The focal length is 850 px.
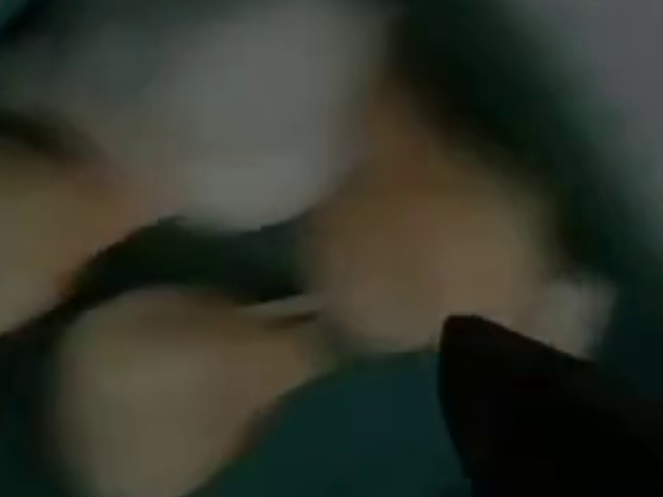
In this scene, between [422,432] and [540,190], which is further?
[422,432]

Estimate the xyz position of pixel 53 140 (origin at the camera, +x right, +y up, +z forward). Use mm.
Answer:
(-48, 19, 142)

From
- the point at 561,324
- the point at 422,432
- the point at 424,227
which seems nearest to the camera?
the point at 424,227

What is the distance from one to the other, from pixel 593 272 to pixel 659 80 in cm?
5.5

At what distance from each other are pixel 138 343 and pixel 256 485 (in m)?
0.085

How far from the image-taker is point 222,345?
0.173 metres

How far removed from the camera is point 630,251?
7.23 inches

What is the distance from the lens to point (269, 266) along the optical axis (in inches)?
7.62

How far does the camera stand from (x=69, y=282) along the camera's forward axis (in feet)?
0.498

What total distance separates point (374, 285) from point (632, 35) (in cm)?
8.8

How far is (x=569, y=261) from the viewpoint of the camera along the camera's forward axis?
189mm

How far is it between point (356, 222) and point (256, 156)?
0.118 ft

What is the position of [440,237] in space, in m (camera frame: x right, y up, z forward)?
(0.019, 0.002, 0.166)

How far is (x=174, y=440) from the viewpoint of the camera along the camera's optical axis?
17.4 cm

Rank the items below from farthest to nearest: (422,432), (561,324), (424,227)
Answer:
(422,432) → (561,324) → (424,227)

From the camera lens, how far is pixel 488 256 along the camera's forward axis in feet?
0.558

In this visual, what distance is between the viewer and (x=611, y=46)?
0.675 ft

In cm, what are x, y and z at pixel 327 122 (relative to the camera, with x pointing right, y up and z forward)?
(-0.1, 2.0, 13.8)

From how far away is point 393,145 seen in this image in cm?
16.3

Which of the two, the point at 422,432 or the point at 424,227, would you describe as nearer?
the point at 424,227

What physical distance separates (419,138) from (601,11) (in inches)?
2.47

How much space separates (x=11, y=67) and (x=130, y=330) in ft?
0.194
